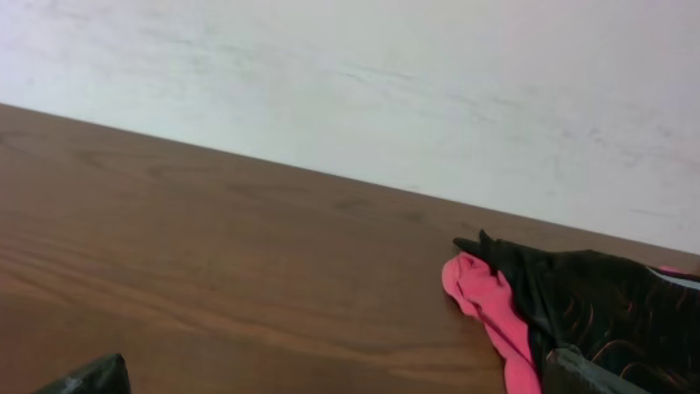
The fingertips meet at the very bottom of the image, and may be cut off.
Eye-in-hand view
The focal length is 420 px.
In this wrist-cam shot, is the black fabric near (662, 332) on the left or the right side of the fingers? Answer in a sentence.
Answer: Relative to the gripper, the black fabric near (662, 332) is on the right.
If we only count the gripper's forward direction, how far is the black fabric near (662, 332) from the fingertips? Answer in a sentence.
Answer: The remaining forward travel before the fingers are even with the black fabric near (662, 332) is 24.6 cm.
